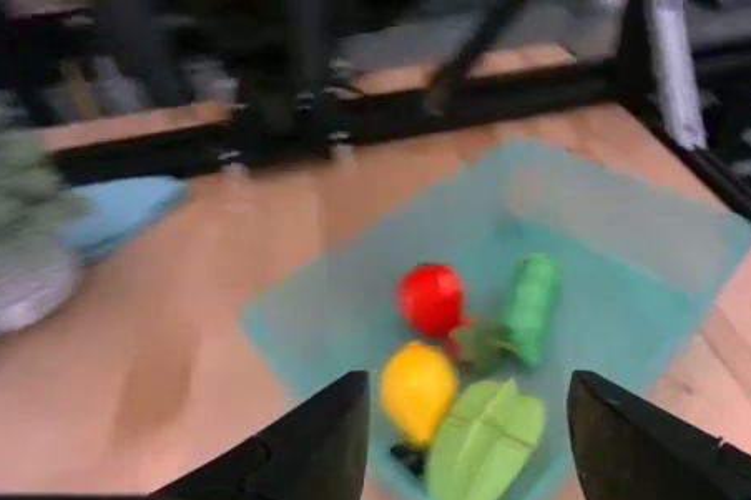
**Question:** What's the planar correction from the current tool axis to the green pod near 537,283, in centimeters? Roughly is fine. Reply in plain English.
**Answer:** Go 6 cm to the right and 5 cm down.

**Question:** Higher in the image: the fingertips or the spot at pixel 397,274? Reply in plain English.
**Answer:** The spot at pixel 397,274 is higher in the image.

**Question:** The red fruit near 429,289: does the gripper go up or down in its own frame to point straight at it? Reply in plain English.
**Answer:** To aim directly at the red fruit near 429,289, the end effector must shift, in its own frame, down.

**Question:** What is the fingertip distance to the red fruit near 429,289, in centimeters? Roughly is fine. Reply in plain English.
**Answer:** It's 23 cm.

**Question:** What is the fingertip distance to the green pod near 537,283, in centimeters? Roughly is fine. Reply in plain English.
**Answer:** It's 25 cm.

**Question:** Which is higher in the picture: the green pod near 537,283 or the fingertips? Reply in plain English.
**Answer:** In the picture, the green pod near 537,283 appears higher than the fingertips.

